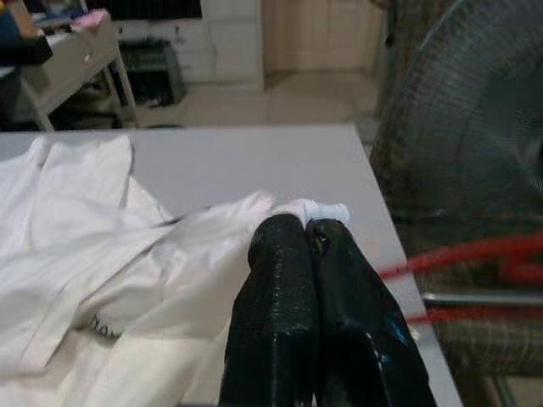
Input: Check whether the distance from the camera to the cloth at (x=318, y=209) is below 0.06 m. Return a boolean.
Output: false
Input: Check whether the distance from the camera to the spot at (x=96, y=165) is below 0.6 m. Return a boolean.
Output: true
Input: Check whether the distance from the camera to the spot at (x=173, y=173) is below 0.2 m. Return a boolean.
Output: false
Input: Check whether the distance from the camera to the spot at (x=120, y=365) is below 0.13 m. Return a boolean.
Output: false
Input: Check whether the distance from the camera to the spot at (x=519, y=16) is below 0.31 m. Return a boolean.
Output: false
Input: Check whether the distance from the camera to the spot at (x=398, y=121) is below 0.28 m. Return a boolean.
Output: false
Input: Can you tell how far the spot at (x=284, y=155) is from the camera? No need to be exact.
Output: 0.47 m
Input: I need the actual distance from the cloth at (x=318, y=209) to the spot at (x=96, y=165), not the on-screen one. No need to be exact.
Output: 0.41 m
